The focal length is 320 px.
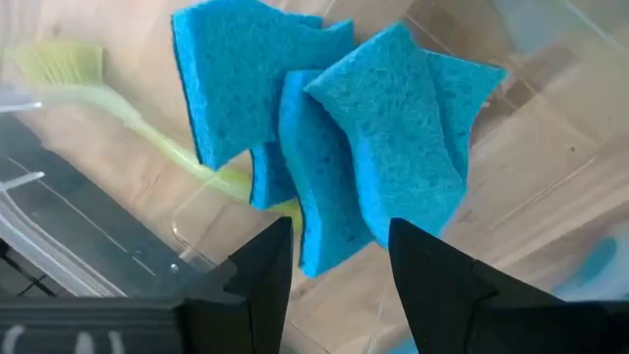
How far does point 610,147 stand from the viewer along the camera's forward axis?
0.598 ft

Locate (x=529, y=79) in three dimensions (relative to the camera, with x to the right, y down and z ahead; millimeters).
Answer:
(121, -57, 180)

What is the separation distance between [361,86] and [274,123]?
42 mm

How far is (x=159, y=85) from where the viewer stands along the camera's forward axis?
0.818 ft

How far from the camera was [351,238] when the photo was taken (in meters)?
0.167

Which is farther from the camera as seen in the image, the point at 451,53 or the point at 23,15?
the point at 23,15

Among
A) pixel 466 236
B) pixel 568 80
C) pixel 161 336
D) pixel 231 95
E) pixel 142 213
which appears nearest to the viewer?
pixel 161 336

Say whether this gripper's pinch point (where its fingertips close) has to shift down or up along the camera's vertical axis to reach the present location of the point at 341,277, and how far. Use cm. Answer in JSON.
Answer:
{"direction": "down", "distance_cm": 6.6}

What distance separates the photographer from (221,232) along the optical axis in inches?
11.61

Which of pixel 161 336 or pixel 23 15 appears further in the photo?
pixel 23 15

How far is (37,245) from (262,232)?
98mm

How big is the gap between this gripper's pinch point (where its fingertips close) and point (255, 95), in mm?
71

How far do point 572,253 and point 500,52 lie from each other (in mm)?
142

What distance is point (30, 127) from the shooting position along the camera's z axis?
1.018 ft

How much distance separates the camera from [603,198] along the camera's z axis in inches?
7.63

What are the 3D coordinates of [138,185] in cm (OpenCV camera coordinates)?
(-17.0, 0.5, 30.1)

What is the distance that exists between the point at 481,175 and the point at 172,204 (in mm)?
261

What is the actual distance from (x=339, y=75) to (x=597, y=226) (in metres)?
0.197

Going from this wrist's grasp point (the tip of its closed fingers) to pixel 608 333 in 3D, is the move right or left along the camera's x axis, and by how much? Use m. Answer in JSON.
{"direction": "right", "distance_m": 0.024}

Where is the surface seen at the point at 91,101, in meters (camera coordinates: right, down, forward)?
(-0.186, -0.064, 0.261)

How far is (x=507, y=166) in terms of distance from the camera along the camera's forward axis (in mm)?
202

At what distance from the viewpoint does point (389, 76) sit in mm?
141

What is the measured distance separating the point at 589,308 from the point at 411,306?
5.3 centimetres

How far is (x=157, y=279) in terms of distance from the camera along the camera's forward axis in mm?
309

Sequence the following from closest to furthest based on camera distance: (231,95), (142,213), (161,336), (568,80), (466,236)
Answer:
1. (161,336)
2. (231,95)
3. (568,80)
4. (466,236)
5. (142,213)

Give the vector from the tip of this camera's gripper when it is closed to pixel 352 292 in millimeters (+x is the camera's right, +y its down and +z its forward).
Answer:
(21, 80, 170)

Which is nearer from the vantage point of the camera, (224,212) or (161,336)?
(161,336)
